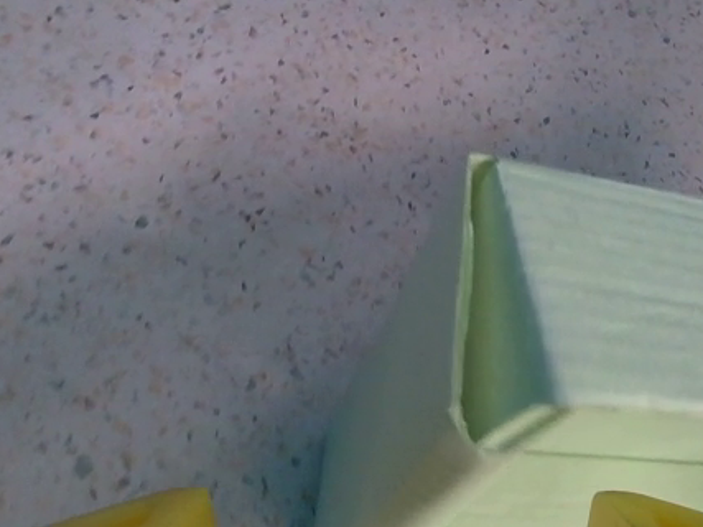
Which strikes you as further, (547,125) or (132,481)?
(547,125)

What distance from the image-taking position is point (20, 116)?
6.92 inches

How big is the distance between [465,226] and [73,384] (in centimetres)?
11.5

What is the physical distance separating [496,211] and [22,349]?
0.13m

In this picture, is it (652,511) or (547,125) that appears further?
(547,125)

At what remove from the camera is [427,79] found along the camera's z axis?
0.21m

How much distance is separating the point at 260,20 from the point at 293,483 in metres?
0.14

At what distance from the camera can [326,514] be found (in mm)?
144

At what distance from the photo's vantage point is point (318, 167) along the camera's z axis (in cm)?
19.3

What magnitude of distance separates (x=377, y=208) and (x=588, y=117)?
0.302 feet

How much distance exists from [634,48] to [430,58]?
90mm

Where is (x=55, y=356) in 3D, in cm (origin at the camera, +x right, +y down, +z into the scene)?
(-7.1, 2.2, 15.7)

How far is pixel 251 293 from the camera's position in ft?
0.57

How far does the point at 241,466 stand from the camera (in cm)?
15.8

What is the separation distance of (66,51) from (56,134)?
0.03 meters

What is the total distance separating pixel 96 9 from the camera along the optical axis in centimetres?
19.3

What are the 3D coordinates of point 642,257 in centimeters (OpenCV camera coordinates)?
(3.6, -0.1, 7.7)

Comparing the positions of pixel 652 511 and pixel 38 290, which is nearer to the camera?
pixel 652 511

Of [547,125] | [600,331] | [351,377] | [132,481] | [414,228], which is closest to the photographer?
[600,331]

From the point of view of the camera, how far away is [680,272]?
7.7cm

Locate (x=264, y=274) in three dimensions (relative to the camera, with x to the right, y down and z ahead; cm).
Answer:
(-2.4, 0.3, 17.7)

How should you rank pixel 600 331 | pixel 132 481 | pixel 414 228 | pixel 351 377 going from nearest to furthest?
1. pixel 600 331
2. pixel 132 481
3. pixel 351 377
4. pixel 414 228

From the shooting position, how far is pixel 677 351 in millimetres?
70
